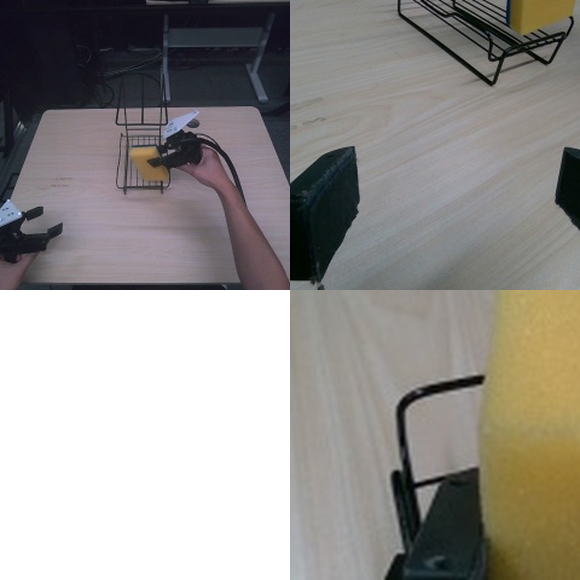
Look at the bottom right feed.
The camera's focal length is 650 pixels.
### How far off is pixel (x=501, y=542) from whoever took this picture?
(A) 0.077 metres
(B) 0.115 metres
(A) 0.077 metres

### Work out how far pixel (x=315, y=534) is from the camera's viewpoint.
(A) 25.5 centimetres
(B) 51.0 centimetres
(A) 25.5 centimetres

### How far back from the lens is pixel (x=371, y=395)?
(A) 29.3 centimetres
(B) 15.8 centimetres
(A) 29.3 centimetres

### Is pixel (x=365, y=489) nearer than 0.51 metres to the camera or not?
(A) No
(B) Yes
(B) Yes

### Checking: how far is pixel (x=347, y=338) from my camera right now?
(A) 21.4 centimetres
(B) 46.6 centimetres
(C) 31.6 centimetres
(C) 31.6 centimetres

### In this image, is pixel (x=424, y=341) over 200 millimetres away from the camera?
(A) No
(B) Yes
(B) Yes

